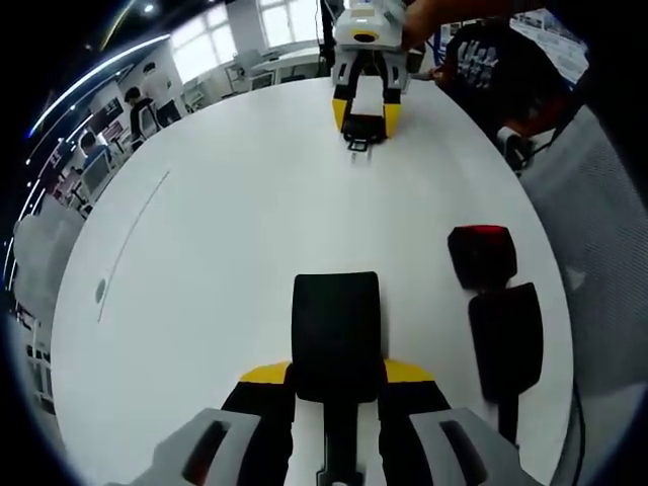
(1) What's the range from the camera to point column 234, row 259 (centimetres)?
Solution: 17.6cm
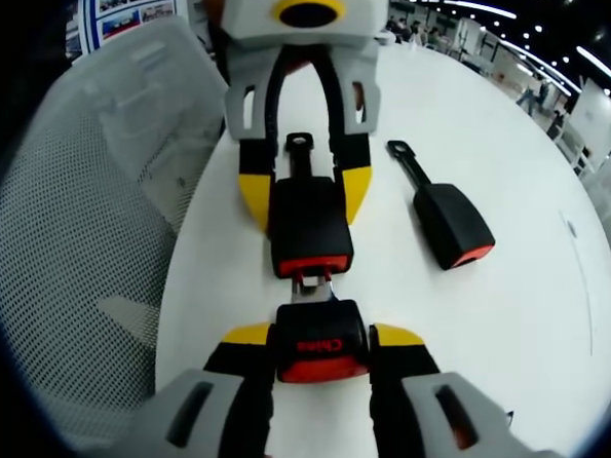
(2) What's the range from the camera to point column 427, row 198 (centimetres)?
Solution: 15.6cm
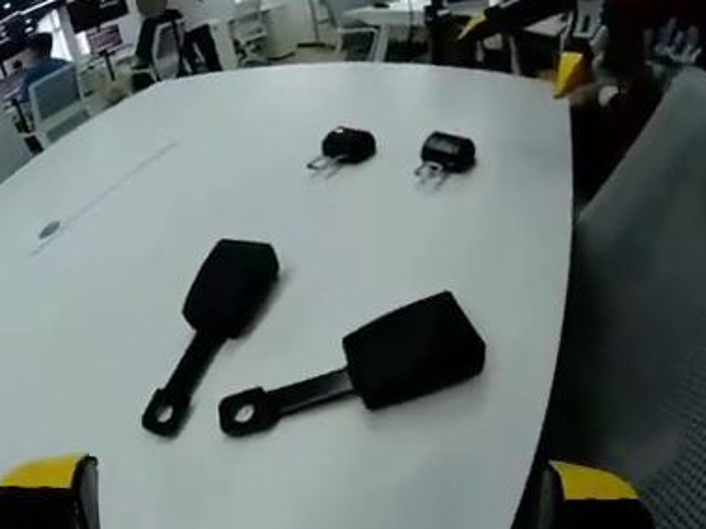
(3) What's the range from the camera to point column 131, row 528 (centimetres)?
Solution: 16.5cm
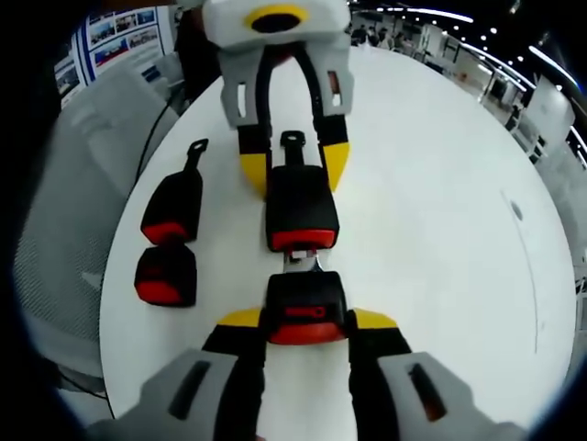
(4) What's the range from the camera to point column 408, row 154 (centimetres)?
Solution: 21.3cm
